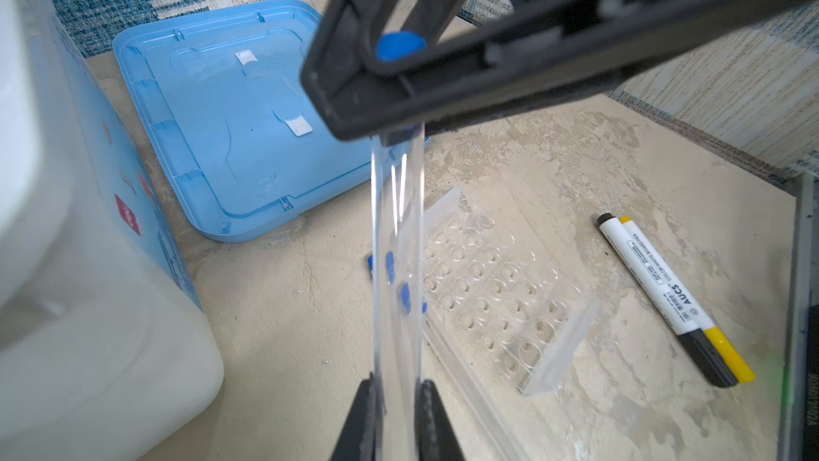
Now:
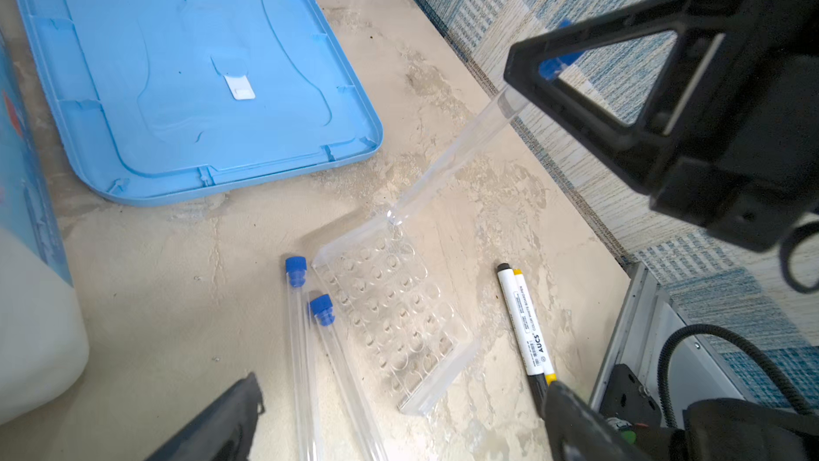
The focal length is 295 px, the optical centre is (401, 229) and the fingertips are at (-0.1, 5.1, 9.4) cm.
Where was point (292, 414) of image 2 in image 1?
[407, 407]
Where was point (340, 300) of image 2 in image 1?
[428, 288]
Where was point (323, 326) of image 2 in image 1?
[417, 316]
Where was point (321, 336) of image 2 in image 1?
[417, 326]
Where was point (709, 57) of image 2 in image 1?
out of view
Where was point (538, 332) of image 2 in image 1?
[676, 282]
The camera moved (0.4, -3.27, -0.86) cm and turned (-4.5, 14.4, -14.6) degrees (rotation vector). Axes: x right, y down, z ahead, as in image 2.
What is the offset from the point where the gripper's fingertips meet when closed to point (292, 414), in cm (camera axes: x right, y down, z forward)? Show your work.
In image 1: (407, 407)
Lens distortion: small
Corrected for the turn = (407, 407) rotated by (4.5, -14.4, 14.6) degrees = (291, 370)
Disparity in y = 370 - 414 = -44 px
Pixels from centre = 370 - 229 = 141 px
Depth = (focal length * move down - pixels from centre * move ahead) / disparity = (295 * (-3.27) - 141 * (-0.86)) / (-44) = (-964.65 - (-121.26)) / (-44) = -843.39 / (-44) = 19.2 cm
Right of the camera: about -7.1 cm
Down from the camera: about 11.3 cm
Offset = (right, down, depth) - fingertips = (-7.1, 11.3, 19.2) - (-0.1, 5.1, 9.4) = (-7.0, 6.2, 9.8) cm
Between the fingers? no
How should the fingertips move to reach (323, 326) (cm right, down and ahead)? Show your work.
In image 1: (417, 316)
Lens distortion: small
Corrected for the turn = (417, 316) rotated by (4.5, -14.4, 14.6) degrees = (323, 285)
Disparity in y = 285 - 326 = -41 px
Pixels from centre = 285 - 229 = 56 px
Depth = (focal length * move down - pixels from centre * move ahead) / disparity = (295 * (-3.27) - 56 * (-0.86)) / (-41) = (-964.65 - (-48.16)) / (-41) = -916.49 / (-41) = 22.4 cm
Right of the camera: about -5.9 cm
Down from the camera: about 6.9 cm
Offset = (right, down, depth) - fingertips = (-5.9, 6.9, 22.4) - (-0.1, 5.1, 9.4) = (-5.8, 1.8, 13.0) cm
Between the fingers? no
